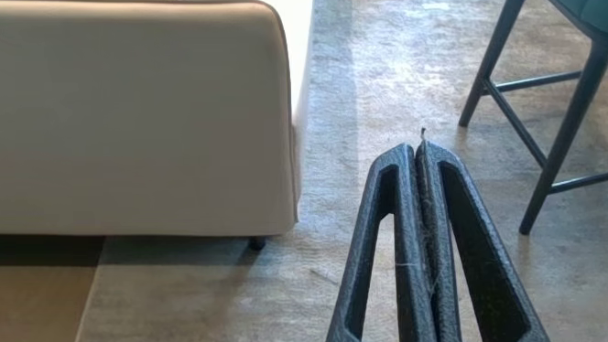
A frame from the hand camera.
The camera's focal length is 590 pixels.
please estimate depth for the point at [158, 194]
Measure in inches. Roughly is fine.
43 in.
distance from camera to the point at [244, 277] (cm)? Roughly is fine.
129 cm.
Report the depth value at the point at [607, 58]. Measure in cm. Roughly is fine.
102 cm.
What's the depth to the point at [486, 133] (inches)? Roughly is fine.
60 in.
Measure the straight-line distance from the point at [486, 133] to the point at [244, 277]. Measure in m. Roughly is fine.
0.74 m.
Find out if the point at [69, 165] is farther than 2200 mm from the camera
No.
